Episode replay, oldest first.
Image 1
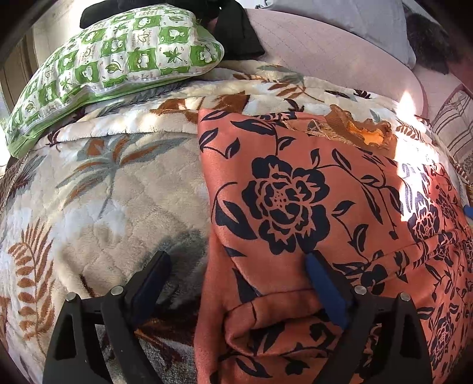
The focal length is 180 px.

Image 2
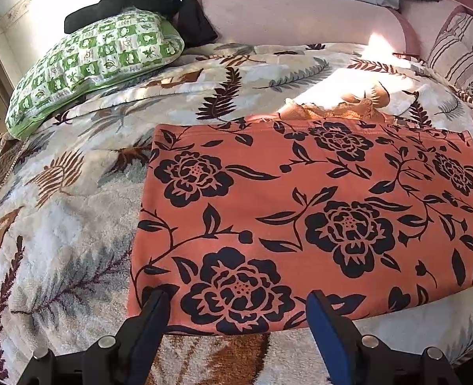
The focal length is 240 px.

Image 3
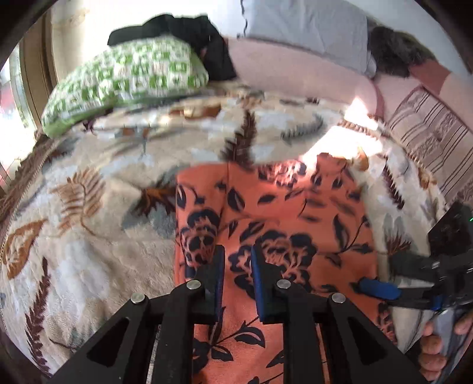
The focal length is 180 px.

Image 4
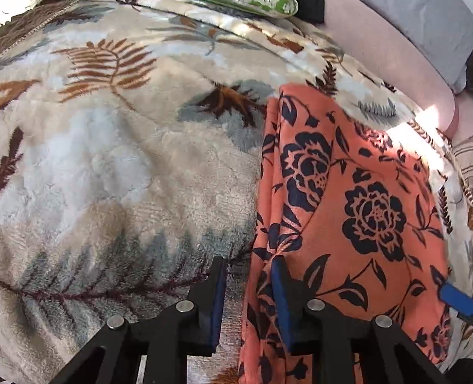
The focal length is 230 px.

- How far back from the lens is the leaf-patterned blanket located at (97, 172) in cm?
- Around 12.8 cm.
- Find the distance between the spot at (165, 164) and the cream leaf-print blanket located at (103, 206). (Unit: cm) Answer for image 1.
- Around 7.3 cm.
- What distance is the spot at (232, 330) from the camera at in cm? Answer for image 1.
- Around 7.6 cm.
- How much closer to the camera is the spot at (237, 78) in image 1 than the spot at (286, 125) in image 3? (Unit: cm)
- 10.7 cm.
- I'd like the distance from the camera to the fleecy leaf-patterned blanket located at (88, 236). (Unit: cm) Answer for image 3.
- Around 16.8 cm.
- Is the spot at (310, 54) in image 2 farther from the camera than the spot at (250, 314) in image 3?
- Yes.
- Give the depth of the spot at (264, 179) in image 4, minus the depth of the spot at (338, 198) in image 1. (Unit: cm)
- 4.7 cm.
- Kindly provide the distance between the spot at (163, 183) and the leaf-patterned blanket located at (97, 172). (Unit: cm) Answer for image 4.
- Around 4.6 cm.
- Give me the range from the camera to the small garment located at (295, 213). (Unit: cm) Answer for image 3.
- Around 18.0 cm.
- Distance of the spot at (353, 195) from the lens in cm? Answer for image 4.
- Around 15.4 cm.
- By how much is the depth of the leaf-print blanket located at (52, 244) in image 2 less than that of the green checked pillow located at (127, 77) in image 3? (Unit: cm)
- 8.1 cm.
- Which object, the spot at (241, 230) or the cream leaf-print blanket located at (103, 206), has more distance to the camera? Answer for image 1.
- The cream leaf-print blanket located at (103, 206).
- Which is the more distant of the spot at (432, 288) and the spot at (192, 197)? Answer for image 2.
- The spot at (192, 197).
